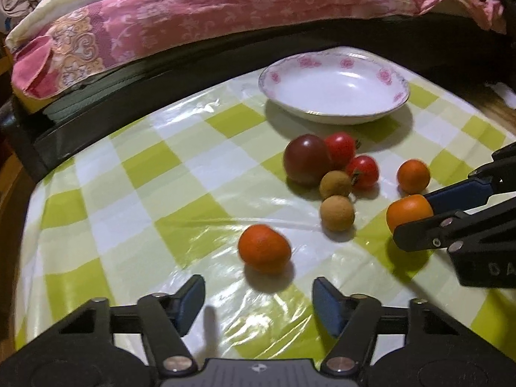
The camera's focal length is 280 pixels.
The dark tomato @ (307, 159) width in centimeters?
3.8 cm.

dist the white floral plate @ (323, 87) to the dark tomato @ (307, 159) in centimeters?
17.4 cm.

